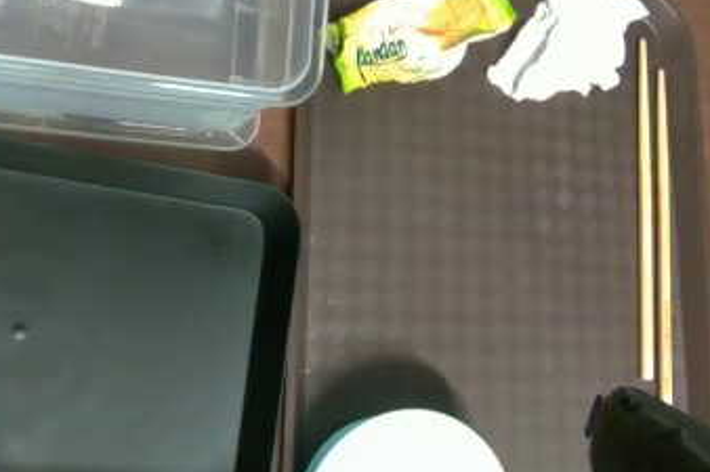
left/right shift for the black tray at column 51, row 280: Left: 12.3 cm
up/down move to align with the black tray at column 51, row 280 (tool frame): Down: 13.2 cm
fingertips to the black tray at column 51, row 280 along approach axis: 23.2 cm
